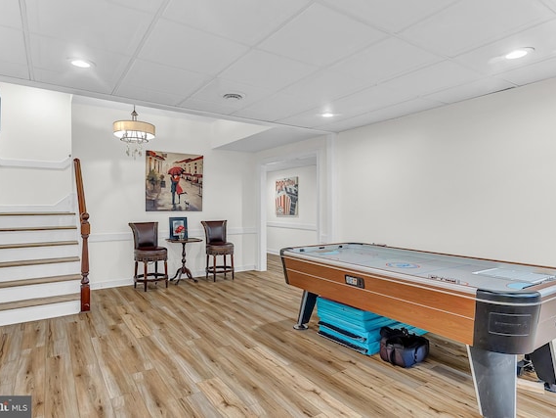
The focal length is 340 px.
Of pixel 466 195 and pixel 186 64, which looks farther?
pixel 466 195

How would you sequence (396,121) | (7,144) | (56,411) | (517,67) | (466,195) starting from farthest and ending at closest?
(7,144) > (396,121) > (466,195) > (517,67) > (56,411)

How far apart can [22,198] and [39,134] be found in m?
0.97

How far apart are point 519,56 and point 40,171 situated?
5.94 metres

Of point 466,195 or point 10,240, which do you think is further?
point 10,240

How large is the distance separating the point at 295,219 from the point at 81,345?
575 cm

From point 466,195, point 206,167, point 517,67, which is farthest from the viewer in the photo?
point 206,167

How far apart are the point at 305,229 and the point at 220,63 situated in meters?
5.80

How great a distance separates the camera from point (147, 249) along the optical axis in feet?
17.1

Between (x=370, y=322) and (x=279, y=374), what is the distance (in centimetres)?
95

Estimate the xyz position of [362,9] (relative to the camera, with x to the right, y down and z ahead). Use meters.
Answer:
(0.45, -1.06, 1.81)

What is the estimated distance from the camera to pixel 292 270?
135 inches

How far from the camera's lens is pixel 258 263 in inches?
266

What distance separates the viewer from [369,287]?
259 centimetres

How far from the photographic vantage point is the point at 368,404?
2.23 m

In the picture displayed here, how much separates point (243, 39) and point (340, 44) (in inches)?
24.8

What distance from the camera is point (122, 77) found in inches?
110

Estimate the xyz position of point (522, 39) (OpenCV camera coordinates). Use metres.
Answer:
(1.54, -1.07, 2.14)

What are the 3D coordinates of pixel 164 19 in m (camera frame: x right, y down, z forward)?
(-0.63, -1.06, 1.90)

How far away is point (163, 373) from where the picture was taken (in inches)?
104

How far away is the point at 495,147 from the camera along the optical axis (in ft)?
10.4

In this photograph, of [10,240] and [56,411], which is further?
[10,240]

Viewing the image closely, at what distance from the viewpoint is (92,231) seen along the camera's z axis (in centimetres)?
524
